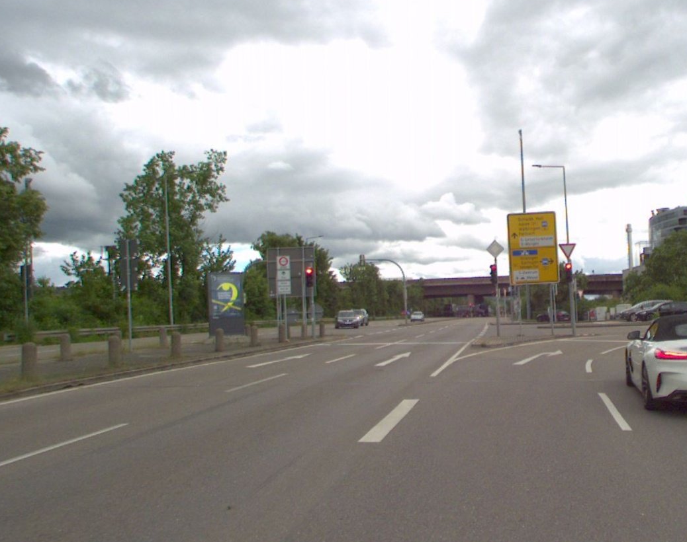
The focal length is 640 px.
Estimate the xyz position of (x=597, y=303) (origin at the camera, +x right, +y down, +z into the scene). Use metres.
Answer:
(29.55, 3.68, 69.66)

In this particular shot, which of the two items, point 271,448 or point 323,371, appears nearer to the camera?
point 271,448

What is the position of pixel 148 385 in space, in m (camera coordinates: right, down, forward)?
(-3.57, 2.23, 13.43)

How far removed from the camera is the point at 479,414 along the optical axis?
8.43 metres

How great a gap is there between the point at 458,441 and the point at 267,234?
68.8 m

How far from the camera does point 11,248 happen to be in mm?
34626

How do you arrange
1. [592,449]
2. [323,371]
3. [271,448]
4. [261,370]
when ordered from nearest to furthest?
[592,449] < [271,448] < [323,371] < [261,370]

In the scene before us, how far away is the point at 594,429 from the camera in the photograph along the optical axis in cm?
704

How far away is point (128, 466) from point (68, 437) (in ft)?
6.80

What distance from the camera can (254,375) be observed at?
1485cm

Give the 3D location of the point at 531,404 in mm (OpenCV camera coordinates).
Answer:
(2792, 1935, 9007)

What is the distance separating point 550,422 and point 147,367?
11332 millimetres

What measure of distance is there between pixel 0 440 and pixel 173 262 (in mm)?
44712

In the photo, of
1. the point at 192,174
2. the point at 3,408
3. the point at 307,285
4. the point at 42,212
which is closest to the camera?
the point at 3,408

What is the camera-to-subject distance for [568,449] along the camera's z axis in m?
6.19

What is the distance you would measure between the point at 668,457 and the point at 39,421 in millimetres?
8143

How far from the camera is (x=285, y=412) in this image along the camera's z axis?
930cm

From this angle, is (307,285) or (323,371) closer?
(323,371)

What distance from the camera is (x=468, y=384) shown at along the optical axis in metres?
11.4

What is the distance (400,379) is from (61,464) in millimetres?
6934

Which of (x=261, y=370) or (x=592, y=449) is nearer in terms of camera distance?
(x=592, y=449)

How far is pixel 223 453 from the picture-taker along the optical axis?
695cm

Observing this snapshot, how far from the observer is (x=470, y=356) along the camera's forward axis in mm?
18049
